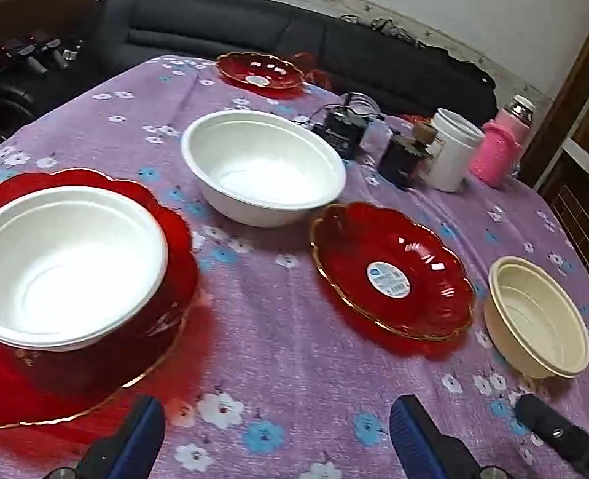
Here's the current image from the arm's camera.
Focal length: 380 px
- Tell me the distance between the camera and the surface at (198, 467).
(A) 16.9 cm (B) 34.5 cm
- (A)
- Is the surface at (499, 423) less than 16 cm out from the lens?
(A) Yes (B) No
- (B)
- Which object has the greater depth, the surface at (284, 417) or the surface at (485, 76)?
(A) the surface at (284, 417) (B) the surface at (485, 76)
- (B)
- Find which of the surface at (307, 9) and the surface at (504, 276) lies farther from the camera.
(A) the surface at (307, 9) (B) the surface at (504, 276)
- (A)
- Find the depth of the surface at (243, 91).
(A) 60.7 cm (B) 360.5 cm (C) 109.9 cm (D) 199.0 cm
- (A)
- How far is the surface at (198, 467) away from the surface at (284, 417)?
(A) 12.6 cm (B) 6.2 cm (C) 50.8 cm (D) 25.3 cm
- (B)
